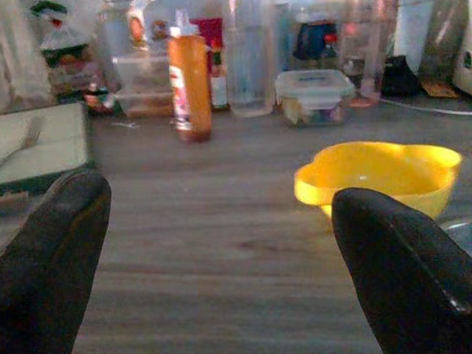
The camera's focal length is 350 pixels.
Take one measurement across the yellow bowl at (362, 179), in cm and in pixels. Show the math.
Physical span ≈ 11.7 cm
Edges: (294, 179), (456, 179)
Span in pixels = 456 − 294 = 162 px
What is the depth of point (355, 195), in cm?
9.1
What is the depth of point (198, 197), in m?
0.373
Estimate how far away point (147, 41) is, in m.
0.704
